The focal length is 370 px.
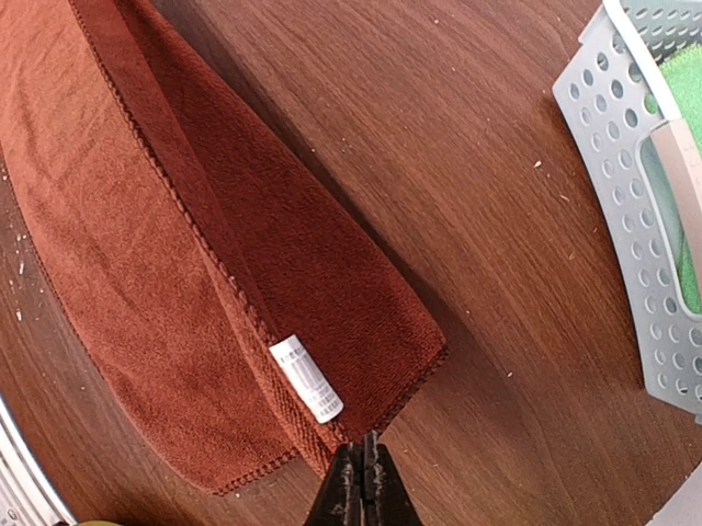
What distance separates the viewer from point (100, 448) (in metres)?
0.173

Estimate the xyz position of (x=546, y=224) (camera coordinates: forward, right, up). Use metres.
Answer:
(0.179, 0.101, 0.019)

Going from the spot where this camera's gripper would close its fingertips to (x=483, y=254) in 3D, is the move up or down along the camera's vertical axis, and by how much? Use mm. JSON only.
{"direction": "up", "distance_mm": 58}

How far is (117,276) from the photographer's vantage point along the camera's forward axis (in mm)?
180

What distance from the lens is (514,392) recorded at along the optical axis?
0.171m

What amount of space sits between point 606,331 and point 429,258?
11.1 centimetres

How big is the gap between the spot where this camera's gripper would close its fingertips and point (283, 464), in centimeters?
10.1

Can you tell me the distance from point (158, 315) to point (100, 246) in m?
0.058

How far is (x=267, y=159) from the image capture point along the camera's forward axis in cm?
17.4

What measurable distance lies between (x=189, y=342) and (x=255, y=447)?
64 millimetres

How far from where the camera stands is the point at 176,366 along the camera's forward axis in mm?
175

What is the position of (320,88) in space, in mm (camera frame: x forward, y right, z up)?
(189, -20, 95)

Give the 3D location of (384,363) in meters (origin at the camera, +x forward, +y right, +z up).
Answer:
(0.150, 0.012, -0.042)

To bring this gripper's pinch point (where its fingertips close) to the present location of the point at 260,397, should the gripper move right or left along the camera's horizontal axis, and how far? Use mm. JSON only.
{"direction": "left", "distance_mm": 49}

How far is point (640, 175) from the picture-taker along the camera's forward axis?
131mm

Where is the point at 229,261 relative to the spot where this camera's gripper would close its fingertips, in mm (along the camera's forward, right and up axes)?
(36, -47, 54)

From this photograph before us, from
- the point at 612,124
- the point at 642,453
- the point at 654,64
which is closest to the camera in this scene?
the point at 654,64

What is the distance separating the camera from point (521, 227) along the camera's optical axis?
0.587 feet

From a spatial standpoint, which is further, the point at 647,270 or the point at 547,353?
the point at 547,353

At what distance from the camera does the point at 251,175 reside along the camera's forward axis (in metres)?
0.172

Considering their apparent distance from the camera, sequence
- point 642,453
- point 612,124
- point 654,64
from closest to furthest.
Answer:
1. point 654,64
2. point 612,124
3. point 642,453

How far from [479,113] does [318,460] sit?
0.185 metres

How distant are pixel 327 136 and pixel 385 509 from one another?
6.68 inches

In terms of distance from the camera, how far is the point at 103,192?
0.613 feet

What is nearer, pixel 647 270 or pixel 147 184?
pixel 647 270

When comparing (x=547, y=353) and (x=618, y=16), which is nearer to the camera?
(x=618, y=16)

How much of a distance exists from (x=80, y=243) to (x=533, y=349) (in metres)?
0.265
